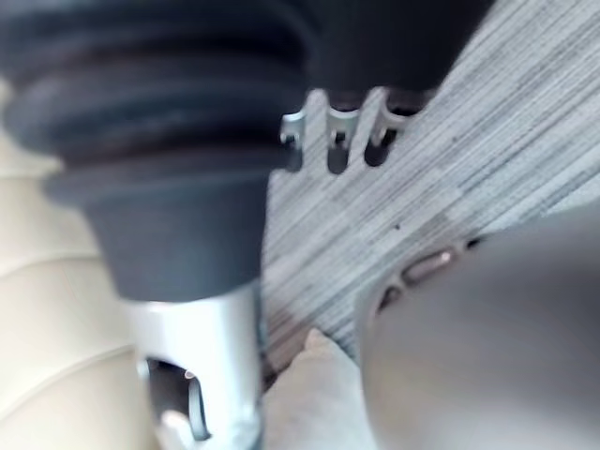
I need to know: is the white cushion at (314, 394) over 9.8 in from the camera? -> Yes
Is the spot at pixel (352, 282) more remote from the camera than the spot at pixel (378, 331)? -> Yes
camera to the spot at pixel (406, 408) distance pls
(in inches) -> 2.7 in
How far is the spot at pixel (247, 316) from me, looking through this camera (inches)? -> 2.8 in
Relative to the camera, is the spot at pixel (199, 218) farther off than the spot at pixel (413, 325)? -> No
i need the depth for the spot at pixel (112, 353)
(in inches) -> 16.4 in
